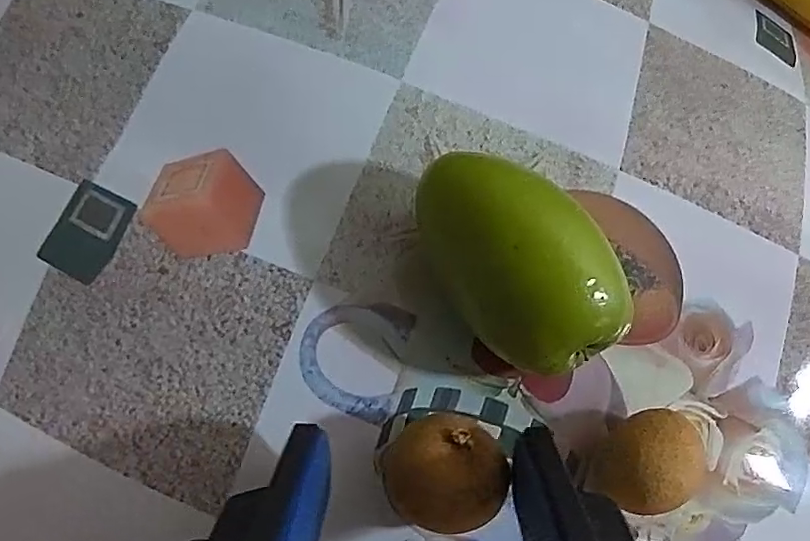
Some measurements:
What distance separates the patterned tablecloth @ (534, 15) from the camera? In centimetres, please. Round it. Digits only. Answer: 18
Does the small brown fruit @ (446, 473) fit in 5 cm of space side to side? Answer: Yes
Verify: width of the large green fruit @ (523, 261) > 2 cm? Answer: Yes
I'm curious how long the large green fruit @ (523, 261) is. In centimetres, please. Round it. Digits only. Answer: 5
